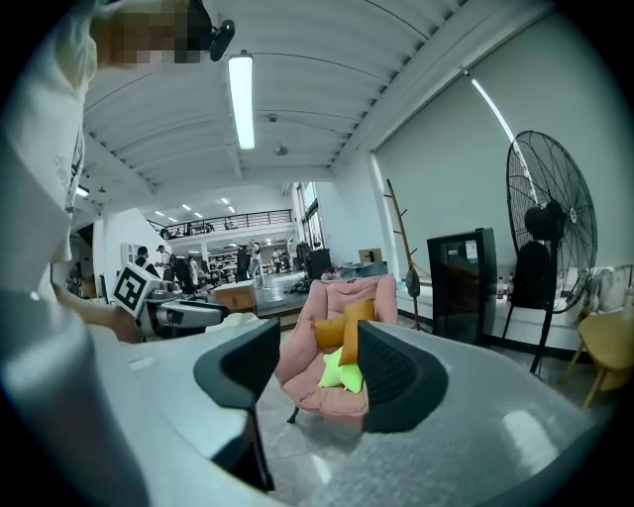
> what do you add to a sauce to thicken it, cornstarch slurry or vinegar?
Cornstarch slurry
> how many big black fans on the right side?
Just one
> Is the star pillow at (342, 373) nearer than 4 ft to the camera or not? Answer yes or no.
Yes
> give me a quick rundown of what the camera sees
It's a large indoor space with a white ceiling, seen past the two dark jaws of a gripper. A padded chair with a few soft items on it sits straight ahead, with a big fan and a dark cabinet-like box off to the right. People and equipment are visible further back on the left, below a railed upper level.
> Which sits closer to the camera, the spot at pixel (383, 217) or the spot at pixel (428, 224), in this frame?
The closer one is the spot at pixel (428, 224).
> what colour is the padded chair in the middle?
The chair is pink.
